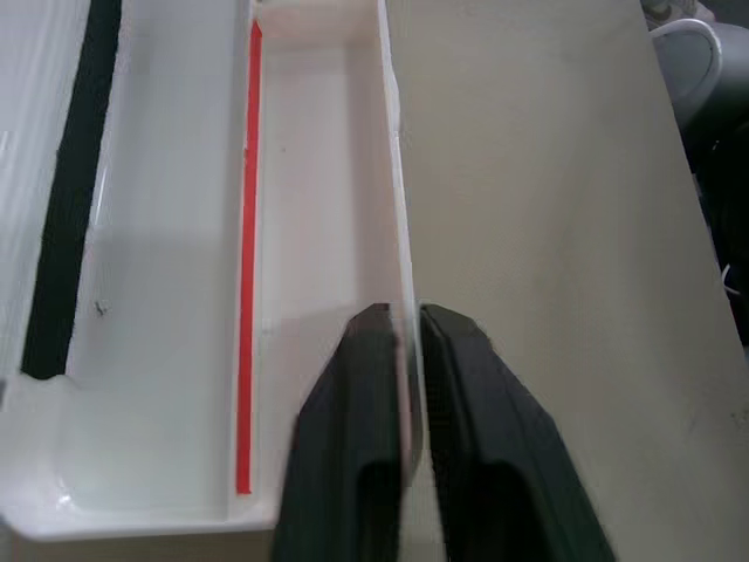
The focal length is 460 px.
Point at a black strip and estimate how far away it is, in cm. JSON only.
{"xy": [100, 64], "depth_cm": 12.8}
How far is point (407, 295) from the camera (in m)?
0.103
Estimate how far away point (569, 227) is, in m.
0.131
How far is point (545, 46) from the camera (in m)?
0.158
